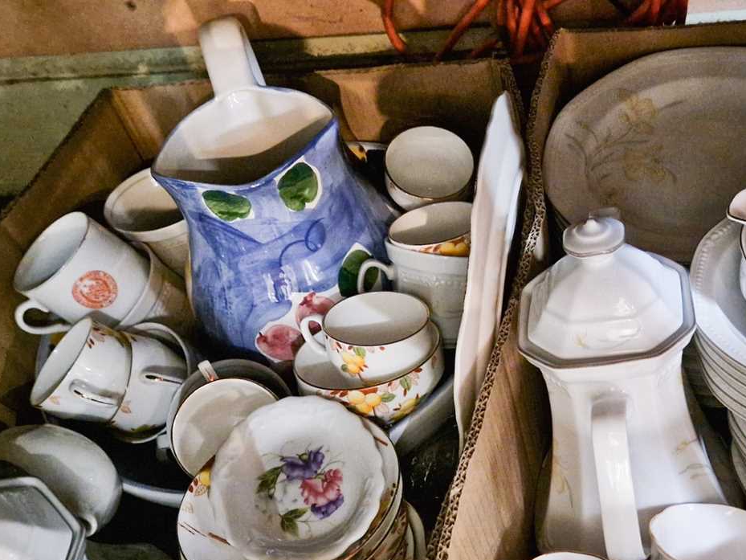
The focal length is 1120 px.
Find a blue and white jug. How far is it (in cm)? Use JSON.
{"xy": [266, 205], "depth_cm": 69.6}
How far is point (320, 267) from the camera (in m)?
0.74
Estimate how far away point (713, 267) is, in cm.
67.3
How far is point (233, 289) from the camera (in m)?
0.74
